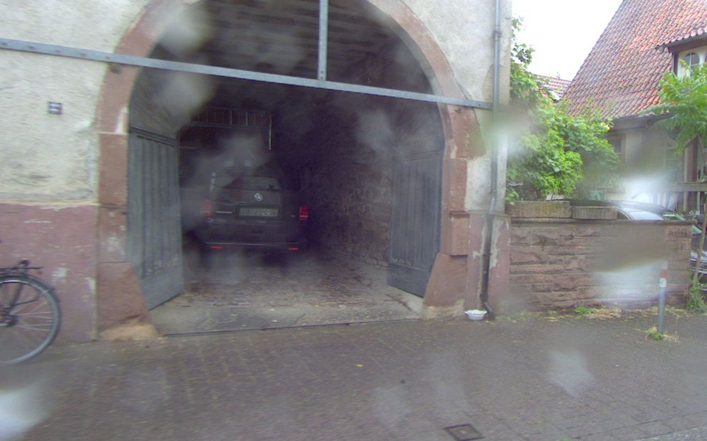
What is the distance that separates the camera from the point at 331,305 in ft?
22.7

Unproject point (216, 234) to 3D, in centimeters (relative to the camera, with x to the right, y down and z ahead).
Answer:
(-210, 21, 836)

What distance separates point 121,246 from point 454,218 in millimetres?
3732

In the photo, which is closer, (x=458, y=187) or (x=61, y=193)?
(x=61, y=193)

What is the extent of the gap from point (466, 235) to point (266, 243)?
11.6 ft

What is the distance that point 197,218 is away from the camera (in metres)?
8.40

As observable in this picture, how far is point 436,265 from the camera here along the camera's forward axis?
257 inches

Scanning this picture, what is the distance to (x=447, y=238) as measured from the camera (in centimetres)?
652

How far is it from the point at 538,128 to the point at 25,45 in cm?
737

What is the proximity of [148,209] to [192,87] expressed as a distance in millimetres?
7256

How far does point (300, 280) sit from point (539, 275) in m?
3.56

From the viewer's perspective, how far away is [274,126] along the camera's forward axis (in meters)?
14.9

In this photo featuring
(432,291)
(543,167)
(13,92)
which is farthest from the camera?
(543,167)

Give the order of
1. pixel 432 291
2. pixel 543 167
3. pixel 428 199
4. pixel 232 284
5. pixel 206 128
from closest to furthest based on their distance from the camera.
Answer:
pixel 432 291 < pixel 428 199 < pixel 232 284 < pixel 543 167 < pixel 206 128

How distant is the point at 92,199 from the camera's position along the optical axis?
5157 mm

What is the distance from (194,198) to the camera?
8353mm

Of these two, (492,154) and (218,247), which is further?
(218,247)

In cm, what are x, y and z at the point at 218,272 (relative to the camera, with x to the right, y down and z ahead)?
(-206, 77, 836)

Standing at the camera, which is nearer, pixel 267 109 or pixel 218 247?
pixel 218 247

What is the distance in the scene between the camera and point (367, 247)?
9.22 m

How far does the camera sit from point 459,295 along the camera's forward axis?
6.63m

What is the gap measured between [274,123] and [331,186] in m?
4.90

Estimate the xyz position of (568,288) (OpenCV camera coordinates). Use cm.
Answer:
(296, 90, 702)
